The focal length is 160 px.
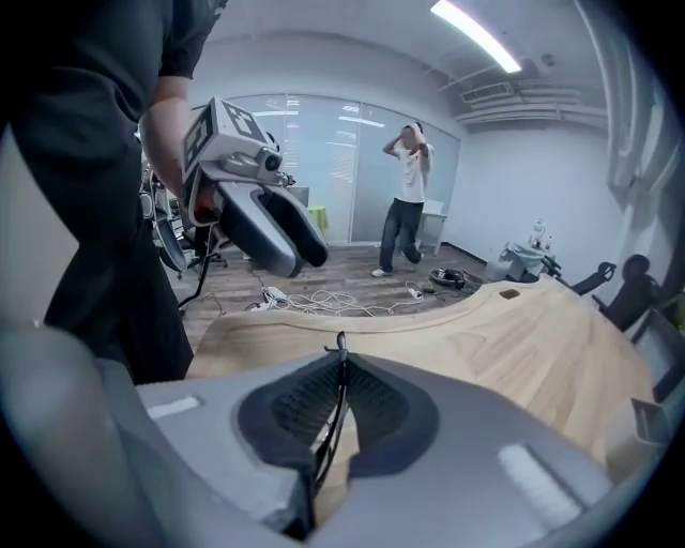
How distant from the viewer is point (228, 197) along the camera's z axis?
10.2cm

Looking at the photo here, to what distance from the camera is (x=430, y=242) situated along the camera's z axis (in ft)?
10.690

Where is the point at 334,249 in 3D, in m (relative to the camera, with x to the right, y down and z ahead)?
(-0.166, -0.395, 2.773)

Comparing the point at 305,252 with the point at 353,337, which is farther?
the point at 353,337

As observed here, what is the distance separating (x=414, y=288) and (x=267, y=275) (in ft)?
5.903

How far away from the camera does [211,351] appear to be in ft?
0.548

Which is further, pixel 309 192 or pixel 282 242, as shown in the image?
pixel 309 192

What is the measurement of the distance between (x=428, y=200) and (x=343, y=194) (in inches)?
59.57

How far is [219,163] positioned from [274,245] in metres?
0.104

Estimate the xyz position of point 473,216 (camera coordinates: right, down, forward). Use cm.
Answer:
(262.8, -113.5, 265.7)

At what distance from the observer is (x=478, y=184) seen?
239.3 centimetres

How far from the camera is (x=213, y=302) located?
1.341 m

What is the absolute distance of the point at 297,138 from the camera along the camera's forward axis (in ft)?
6.471

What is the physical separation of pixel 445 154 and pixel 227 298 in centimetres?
432.8

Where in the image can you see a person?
(409, 203)

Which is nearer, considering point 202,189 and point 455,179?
point 202,189

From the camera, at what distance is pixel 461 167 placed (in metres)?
2.649

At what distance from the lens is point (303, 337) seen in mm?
214
